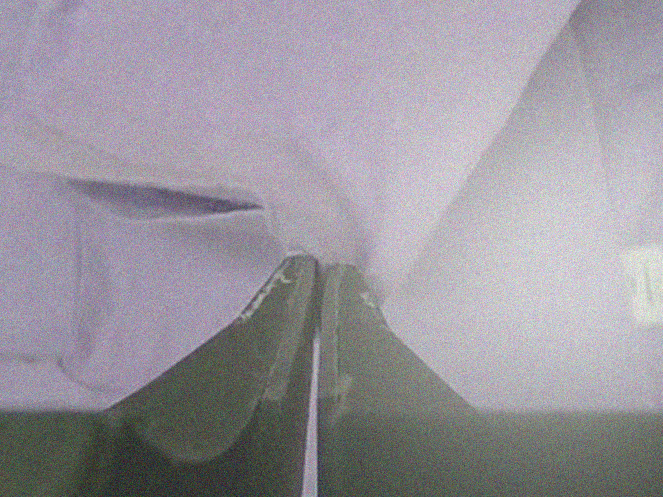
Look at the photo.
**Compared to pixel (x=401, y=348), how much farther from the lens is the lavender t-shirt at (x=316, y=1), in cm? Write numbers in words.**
Fifteen centimetres

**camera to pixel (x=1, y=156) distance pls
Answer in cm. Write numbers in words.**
Twenty-nine centimetres

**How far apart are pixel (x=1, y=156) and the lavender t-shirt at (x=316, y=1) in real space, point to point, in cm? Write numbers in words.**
Thirteen centimetres

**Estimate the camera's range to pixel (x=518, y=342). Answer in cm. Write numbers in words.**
Twenty-eight centimetres

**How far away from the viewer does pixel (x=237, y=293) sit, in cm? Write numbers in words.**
Thirty centimetres

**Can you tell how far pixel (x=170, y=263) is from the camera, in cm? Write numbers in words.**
Thirty centimetres

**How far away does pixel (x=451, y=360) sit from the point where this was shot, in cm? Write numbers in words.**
Twenty-eight centimetres

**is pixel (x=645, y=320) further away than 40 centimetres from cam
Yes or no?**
No

